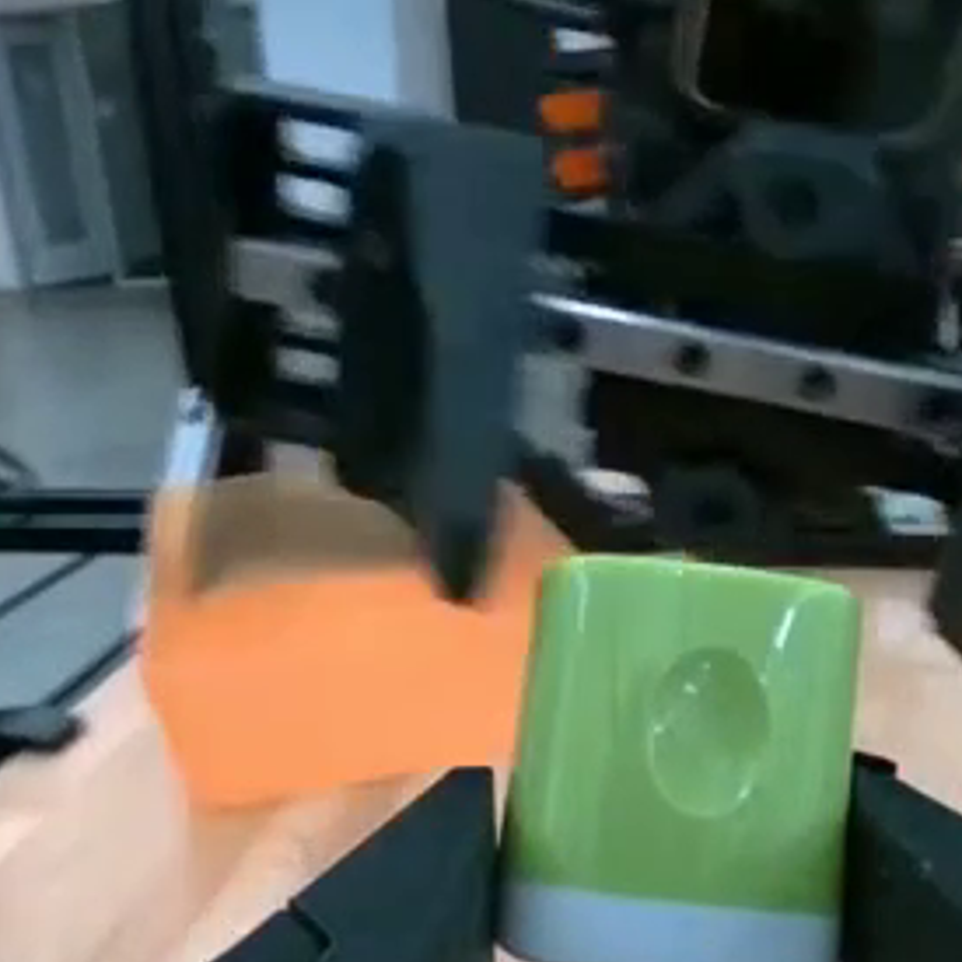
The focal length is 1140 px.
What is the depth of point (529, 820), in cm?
9.4
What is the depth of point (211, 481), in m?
0.630
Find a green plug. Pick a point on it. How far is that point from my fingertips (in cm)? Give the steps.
Where the fingertips would meet: at (657, 810), depth ≈ 10.9 cm
Green plug: at (680, 771), depth ≈ 9.4 cm
Forward = object depth - fingertip depth = 9.4 - 10.9 = -1.5 cm
Right of the fingertips ≈ 0.0 cm
Down from the fingertips ≈ -0.6 cm
Distance = sqrt(forward^2 + right^2 + down^2) = sqrt((-1.5)^2 + 0.0^2 + (-0.6)^2) = 1.6 cm
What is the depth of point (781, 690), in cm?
9.6
